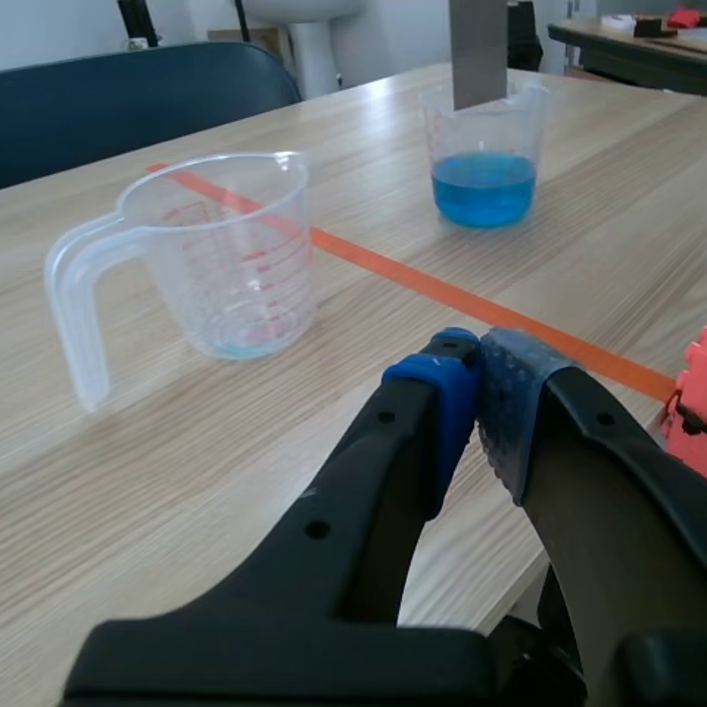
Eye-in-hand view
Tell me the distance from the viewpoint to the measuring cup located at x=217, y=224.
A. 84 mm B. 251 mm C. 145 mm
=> B.
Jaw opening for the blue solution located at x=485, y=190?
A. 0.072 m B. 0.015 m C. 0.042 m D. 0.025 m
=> A.
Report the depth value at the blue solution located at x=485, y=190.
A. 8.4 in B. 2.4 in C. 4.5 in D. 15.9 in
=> D.
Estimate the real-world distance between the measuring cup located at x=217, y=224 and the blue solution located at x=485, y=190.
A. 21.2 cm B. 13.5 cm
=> A.
